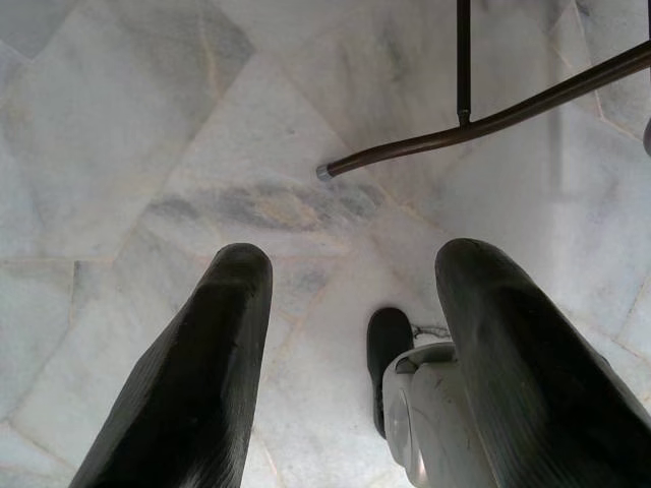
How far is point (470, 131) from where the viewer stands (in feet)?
1.70

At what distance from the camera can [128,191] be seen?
0.68 metres

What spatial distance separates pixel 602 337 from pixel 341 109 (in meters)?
0.55

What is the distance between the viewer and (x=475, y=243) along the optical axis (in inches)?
3.87

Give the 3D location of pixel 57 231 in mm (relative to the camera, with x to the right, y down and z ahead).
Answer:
(-445, -19, 678)

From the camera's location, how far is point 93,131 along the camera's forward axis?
2.268 feet

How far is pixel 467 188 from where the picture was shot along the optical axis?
654mm

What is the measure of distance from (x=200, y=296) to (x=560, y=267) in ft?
2.29

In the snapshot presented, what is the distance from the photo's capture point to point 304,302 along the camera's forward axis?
65.1 centimetres

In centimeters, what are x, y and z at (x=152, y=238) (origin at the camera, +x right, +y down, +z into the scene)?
(-28.5, -0.7, 67.1)

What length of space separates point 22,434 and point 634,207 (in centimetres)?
103.6

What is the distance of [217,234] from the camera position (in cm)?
66.8

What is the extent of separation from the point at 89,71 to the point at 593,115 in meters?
0.84

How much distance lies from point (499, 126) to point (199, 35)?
52.3 centimetres

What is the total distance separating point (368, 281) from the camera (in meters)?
0.65

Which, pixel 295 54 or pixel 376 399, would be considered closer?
pixel 376 399

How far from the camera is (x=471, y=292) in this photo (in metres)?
0.08

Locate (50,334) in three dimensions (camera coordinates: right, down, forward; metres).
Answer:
(-0.447, 0.148, 0.664)

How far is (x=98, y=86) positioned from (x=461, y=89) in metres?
0.59
